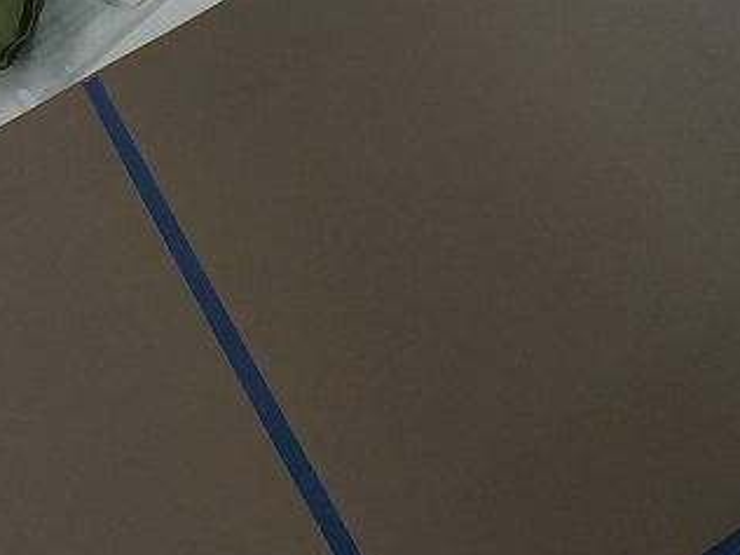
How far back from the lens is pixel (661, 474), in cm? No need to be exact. The camera is 46 centimetres from pixel (661, 474).
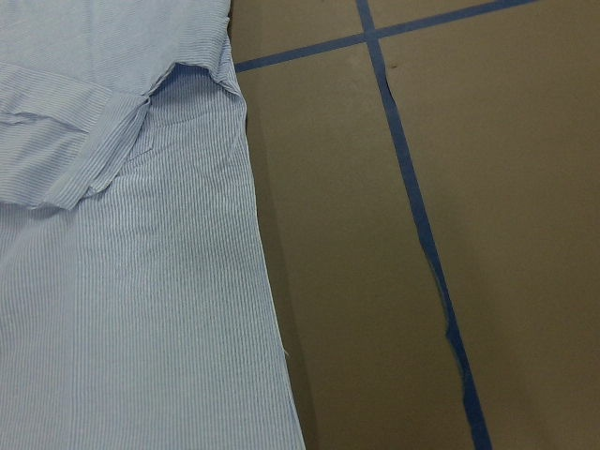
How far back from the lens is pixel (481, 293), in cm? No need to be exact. The camera is 29 centimetres from pixel (481, 293).
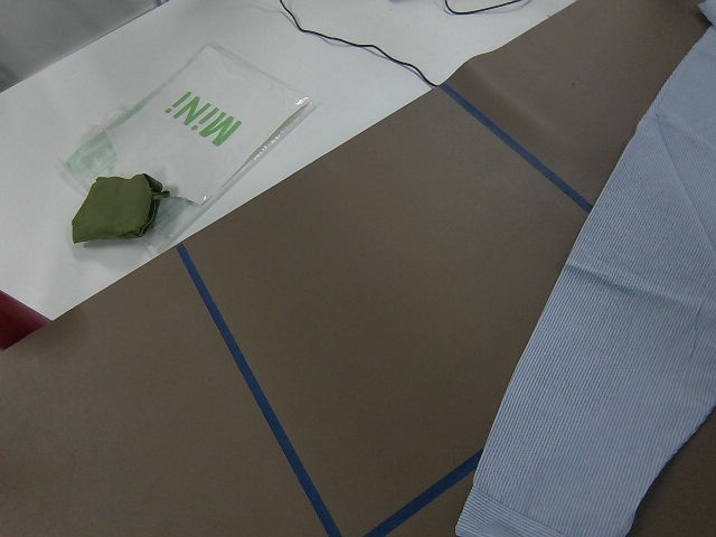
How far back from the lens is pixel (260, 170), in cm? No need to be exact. The camera is 82 centimetres from pixel (260, 170).
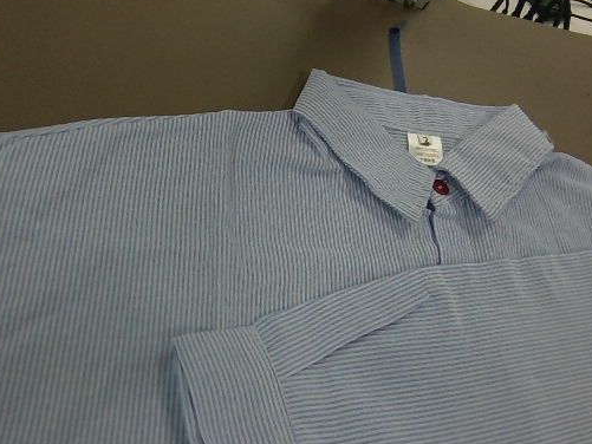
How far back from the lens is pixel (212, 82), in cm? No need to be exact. The camera is 35 centimetres from pixel (212, 82).
